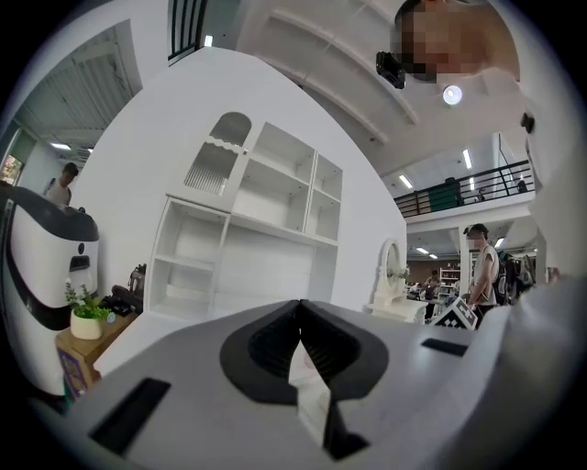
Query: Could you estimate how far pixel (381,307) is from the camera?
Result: around 122.6 centimeters
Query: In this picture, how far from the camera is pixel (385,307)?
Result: around 119.9 centimeters
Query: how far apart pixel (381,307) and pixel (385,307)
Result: around 4.9 centimeters
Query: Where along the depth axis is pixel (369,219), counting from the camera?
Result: around 150.3 centimeters
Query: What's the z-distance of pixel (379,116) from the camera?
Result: around 345.6 centimeters
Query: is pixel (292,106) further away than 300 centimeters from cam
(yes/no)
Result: no
